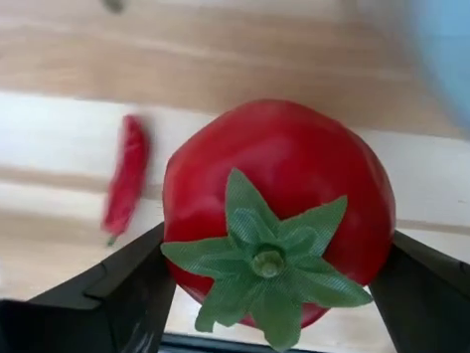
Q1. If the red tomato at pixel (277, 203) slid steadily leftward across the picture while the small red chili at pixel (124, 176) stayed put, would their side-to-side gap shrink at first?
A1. Yes.

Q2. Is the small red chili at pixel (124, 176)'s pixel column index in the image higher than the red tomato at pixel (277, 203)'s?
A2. No.

